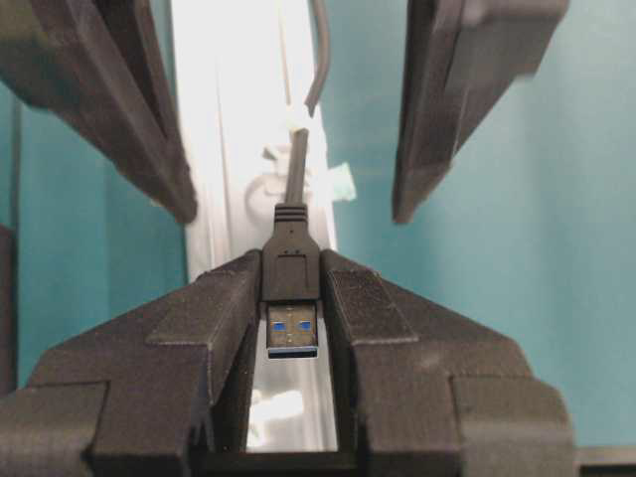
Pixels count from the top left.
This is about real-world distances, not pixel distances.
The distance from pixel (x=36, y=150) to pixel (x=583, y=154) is 0.25 m.
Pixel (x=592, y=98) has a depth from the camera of 0.28 m.
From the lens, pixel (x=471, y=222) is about 0.27 m away.
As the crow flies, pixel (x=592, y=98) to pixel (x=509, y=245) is 0.08 m.
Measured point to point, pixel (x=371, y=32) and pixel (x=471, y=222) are 0.10 m apart.
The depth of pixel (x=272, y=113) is 0.27 m.
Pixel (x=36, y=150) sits 0.30 m from the camera.
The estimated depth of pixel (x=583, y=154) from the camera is 0.28 m.
